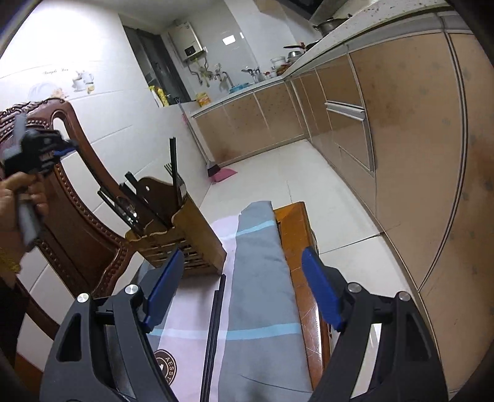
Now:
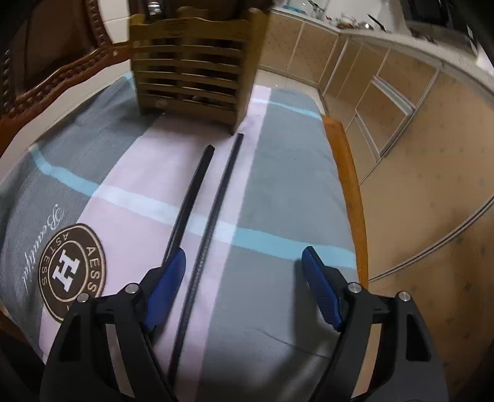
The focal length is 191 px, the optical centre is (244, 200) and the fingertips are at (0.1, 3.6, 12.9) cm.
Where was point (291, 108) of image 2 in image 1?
[251, 230]
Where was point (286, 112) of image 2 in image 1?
[247, 237]
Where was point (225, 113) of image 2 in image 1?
[208, 268]
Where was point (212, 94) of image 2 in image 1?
[194, 263]
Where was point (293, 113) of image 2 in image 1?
[252, 234]
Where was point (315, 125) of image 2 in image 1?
[267, 236]
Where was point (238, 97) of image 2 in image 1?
[206, 259]
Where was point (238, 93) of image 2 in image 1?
[203, 258]
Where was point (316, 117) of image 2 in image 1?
[268, 227]
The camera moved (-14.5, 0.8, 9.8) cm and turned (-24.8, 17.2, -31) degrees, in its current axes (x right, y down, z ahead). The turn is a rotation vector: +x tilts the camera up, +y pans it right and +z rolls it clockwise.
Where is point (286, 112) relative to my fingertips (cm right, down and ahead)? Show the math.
Same point in image 1: (247, 237)
Lens distortion: small
With the camera's turn undone = (247, 237) rotated by (24.8, -17.2, 31) degrees = (192, 136)
Shift in x = 192 − 286 = -94 px
Pixels from centre = 192 − 244 = -52 px
Depth = (focal length × move right − pixels from centre × move ahead) / shift = (191 × (-14.5) − (-52) × 9.8) / (-94) = (-2769.5 − (-509.6)) / (-94) = -2259.9 / (-94) = 24.0 cm
Right of the camera ≈ 5.7 cm
Down from the camera ≈ -12.3 cm
Offset = (right, down, depth) − fingertips = (5.7, -12.3, 24.0) − (0.1, 3.6, 12.9) = (5.6, -15.9, 11.1) cm
Between the fingers? no
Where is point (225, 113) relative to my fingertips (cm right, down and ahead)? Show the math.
Same point in image 1: (208, 268)
Lens distortion: small
With the camera's turn undone = (208, 268) rotated by (24.8, -17.2, 31) degrees = (136, 142)
Shift in x = 136 − 225 = -89 px
Pixels from centre = 136 − 244 = -108 px
Depth = (focal length × move right − pixels from centre × move ahead) / shift = (191 × (-14.5) − (-108) × 9.8) / (-89) = (-2769.5 − (-1058.4)) / (-89) = -1711.1 / (-89) = 19.2 cm
Right of the camera ≈ -2.1 cm
Down from the camera ≈ -9.5 cm
Offset = (right, down, depth) − fingertips = (-2.1, -9.5, 19.2) − (0.1, 3.6, 12.9) = (-2.2, -13.1, 6.3) cm
Between the fingers? no
